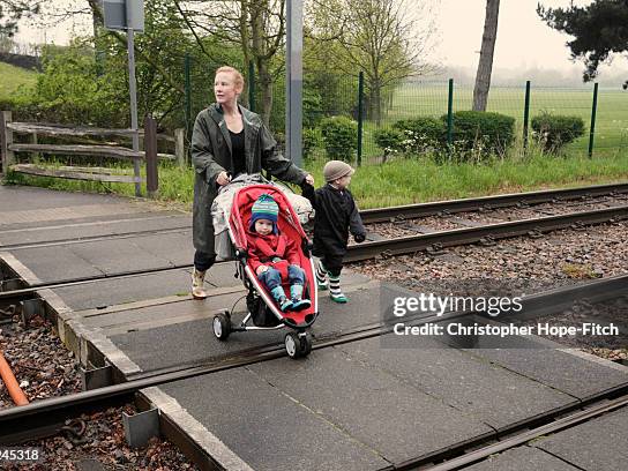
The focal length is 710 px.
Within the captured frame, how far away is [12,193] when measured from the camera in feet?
44.0

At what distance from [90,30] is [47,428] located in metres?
16.8

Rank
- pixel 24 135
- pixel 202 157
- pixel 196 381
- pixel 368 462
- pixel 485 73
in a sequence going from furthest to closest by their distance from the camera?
pixel 485 73 → pixel 24 135 → pixel 202 157 → pixel 196 381 → pixel 368 462

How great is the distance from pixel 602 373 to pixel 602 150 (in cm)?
1874

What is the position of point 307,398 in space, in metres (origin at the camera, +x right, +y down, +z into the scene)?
(-0.04, 1.10, 4.79)

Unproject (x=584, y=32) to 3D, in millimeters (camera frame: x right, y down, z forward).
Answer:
(9077, -6794, 23939)

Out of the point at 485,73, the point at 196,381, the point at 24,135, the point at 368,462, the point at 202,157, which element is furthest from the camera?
the point at 485,73

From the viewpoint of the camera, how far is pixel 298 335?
5422 mm

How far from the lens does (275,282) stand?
212 inches

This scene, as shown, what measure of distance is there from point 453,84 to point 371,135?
8.09ft

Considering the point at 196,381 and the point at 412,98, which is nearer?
the point at 196,381

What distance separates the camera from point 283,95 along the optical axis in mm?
19565

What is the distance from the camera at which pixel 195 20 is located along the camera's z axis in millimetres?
18604

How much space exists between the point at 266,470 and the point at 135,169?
9.92m

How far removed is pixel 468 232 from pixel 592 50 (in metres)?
17.6

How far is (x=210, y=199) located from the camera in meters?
6.35

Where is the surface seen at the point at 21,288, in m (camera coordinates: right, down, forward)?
(-3.04, 0.55, 7.45)

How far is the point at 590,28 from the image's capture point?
23.6m

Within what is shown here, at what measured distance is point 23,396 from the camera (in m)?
5.02

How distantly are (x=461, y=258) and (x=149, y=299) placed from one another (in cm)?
407

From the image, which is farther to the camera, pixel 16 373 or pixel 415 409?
pixel 16 373

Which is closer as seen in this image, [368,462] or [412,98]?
[368,462]

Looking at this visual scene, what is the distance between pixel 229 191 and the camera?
19.4 ft
